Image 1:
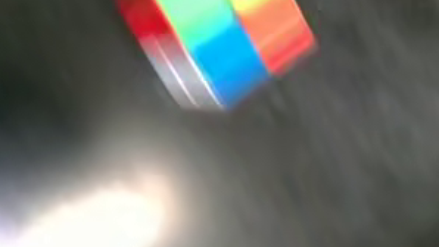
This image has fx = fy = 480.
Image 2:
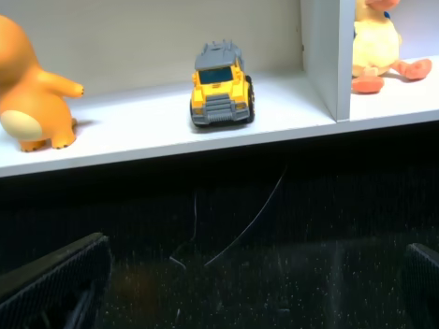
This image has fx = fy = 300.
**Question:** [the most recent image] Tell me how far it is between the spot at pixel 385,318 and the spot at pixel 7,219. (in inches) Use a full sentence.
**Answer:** The direct distance between the spot at pixel 385,318 and the spot at pixel 7,219 works out to 17.8 inches.

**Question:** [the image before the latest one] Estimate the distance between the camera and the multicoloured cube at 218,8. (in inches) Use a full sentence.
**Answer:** The multicoloured cube at 218,8 is at a depth of 7.5 inches.

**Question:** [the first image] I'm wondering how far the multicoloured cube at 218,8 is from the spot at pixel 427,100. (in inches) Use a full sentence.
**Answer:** The distance from the spot at pixel 427,100 to the multicoloured cube at 218,8 is 6.5 inches.

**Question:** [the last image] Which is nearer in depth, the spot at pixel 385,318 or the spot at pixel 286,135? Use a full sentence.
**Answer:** Of the spot at pixel 385,318 and the spot at pixel 286,135, the camera is closer to the spot at pixel 385,318.

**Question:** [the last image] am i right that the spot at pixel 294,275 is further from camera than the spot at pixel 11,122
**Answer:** no

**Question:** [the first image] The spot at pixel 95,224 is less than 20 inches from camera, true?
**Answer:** yes

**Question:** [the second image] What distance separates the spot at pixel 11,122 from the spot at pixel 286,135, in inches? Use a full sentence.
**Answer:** The spot at pixel 286,135 lies at a distance from the spot at pixel 11,122 of about 10.9 inches.

